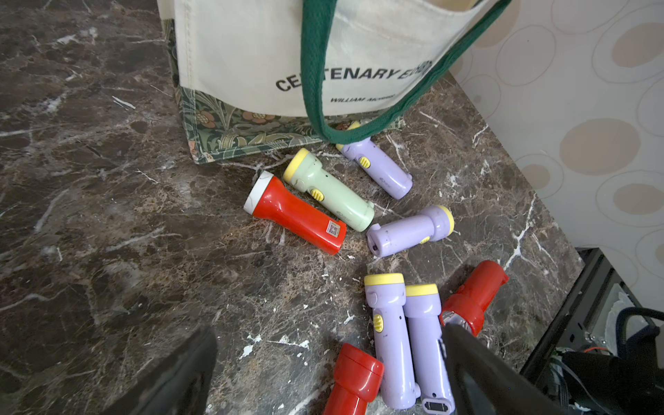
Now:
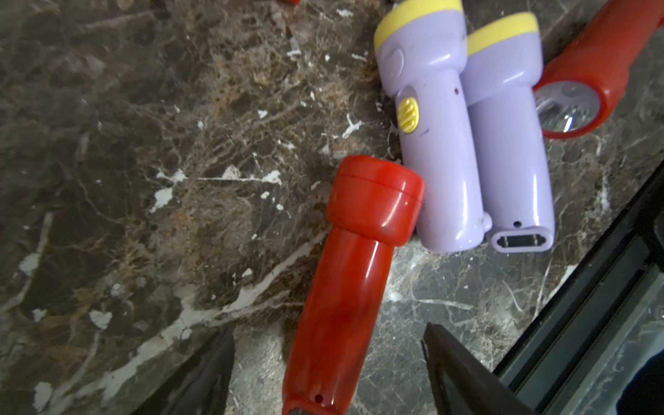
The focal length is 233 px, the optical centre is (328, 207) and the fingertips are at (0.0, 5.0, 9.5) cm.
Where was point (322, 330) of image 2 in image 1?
out of view
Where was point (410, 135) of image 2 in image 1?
[379, 333]
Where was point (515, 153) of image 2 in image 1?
[430, 351]
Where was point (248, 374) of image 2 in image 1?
out of view
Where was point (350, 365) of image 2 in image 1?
out of view
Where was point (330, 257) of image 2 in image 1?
[333, 403]
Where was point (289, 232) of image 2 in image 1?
[308, 381]
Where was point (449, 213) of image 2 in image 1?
[396, 384]
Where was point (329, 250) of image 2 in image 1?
[332, 398]
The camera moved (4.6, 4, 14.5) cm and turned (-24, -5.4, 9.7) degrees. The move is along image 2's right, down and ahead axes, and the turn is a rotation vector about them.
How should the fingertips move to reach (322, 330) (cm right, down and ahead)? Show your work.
Same point in image 1: out of view, so can't triangulate
Depth: about 10.2 cm
Right of the camera: about -0.3 cm
Down from the camera: about 5.1 cm
From the fingertips = (right, down, depth) - fingertips = (-0.3, 5.1, 10.2) - (0.0, 5.0, 9.5) = (-0.3, 0.1, 0.7) cm
Between the fingers? maybe
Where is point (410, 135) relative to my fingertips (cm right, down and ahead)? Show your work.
Same point in image 1: (379, 333)
Lens distortion: small, but non-square pixels can throw off triangulation
Depth: about 12.5 cm
Right of the camera: about 4.4 cm
Down from the camera: about -3.7 cm
From the fingertips = (right, down, depth) - fingertips = (4.4, -3.7, 12.5) - (0.0, 5.0, 9.5) = (4.4, -8.7, 3.0) cm
Between the fingers? no
